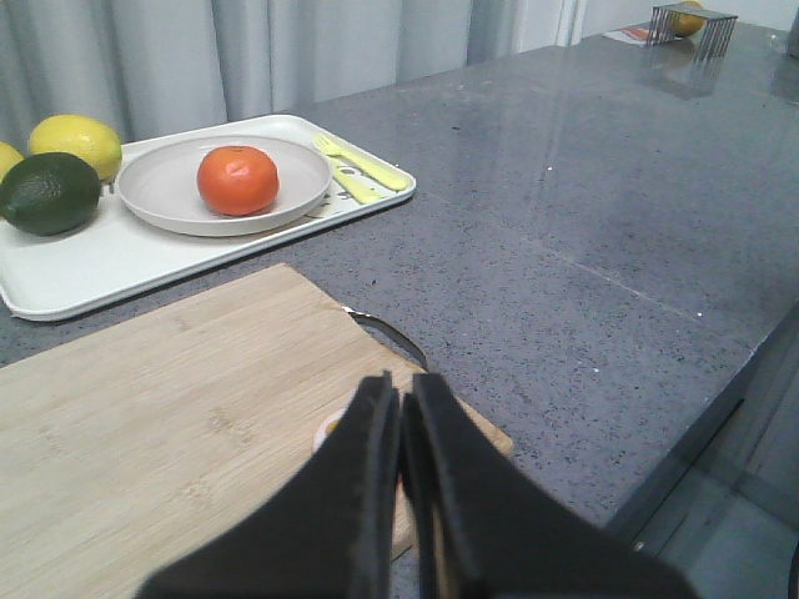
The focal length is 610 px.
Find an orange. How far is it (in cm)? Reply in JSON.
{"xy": [237, 175], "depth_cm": 53.4}
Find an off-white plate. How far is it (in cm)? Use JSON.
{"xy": [156, 186], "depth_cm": 61.7}
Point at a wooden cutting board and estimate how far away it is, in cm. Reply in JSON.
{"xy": [156, 427], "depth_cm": 34.3}
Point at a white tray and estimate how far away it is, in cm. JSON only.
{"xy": [59, 277], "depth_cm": 47.8}
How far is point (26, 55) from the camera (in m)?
0.643
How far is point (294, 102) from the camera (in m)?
0.856
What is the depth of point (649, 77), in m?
1.051
